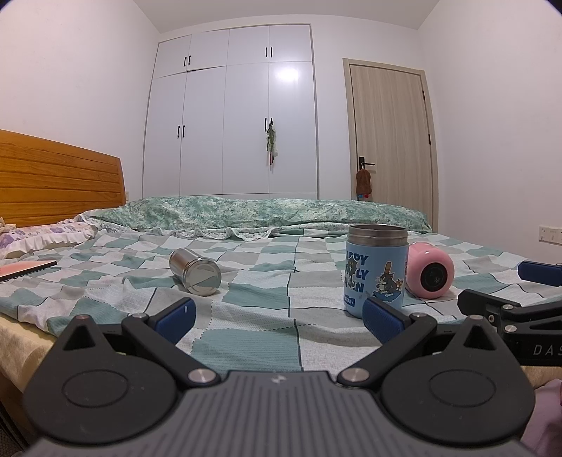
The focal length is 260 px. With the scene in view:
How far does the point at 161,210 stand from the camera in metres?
1.233

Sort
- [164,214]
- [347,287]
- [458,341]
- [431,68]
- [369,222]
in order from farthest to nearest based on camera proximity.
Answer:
[431,68]
[164,214]
[369,222]
[347,287]
[458,341]

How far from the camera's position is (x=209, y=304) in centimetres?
30.8

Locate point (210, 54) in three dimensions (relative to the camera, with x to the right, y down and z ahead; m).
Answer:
(-0.725, -1.856, 2.180)

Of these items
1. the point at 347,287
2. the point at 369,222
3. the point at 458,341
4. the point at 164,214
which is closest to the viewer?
the point at 458,341

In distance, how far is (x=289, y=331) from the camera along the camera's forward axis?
0.260 meters

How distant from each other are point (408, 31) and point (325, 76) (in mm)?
1297

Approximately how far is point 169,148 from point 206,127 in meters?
0.423

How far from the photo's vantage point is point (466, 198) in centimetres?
180.8

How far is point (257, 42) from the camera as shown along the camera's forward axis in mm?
2153

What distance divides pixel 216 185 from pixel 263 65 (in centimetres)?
127.8

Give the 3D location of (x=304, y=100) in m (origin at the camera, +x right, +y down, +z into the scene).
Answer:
(0.221, -1.236, 2.210)

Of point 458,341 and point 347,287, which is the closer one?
point 458,341

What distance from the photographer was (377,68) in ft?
7.022

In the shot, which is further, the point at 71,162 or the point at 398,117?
the point at 398,117

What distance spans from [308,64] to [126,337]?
270.3 cm

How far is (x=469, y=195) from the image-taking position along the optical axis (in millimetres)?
1772

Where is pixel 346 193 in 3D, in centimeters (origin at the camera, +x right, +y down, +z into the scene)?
(58.2, -36.6, 227.9)

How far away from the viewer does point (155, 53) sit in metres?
2.177

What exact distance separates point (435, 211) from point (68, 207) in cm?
302.0

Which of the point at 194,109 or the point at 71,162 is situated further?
the point at 194,109

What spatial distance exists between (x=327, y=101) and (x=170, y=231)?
1.914m

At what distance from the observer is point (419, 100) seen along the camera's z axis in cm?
215.5
